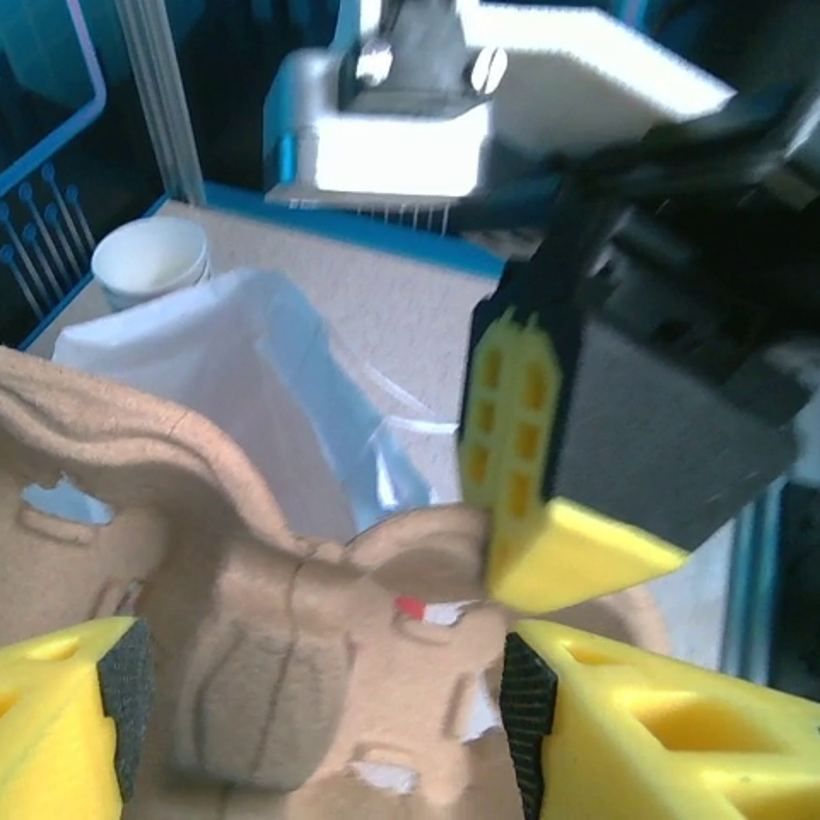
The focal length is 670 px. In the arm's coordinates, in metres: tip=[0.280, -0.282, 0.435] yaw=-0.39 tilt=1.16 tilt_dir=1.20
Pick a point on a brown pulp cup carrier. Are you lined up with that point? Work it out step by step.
Brown pulp cup carrier: pixel (296, 673)
Going straight down, the gripper lands at: (337, 767)
Error right in the picture ≈ -0.008 m
Error up in the picture ≈ 0.014 m
Picture right, in the arm's axes = (cos(yaw), sin(yaw)) = (cos(-0.39), sin(-0.39)) = (0.925, -0.380)
Picture up, in the arm's axes = (-sin(yaw), cos(yaw)) = (0.380, 0.925)
Move = error right × picture right + error up × picture up = -0.008 × (0.925, -0.380) + 0.014 × (0.380, 0.925) = (-0.002, 0.016) m
Target = tip + move = (0.280, -0.282) + (-0.002, 0.016) = (0.278, -0.266) m
Length of the move = √((-0.002)² + 0.016²) = 0.016 m
Lined up (within 0.02 m)? 0.016 < 0.02, so yes
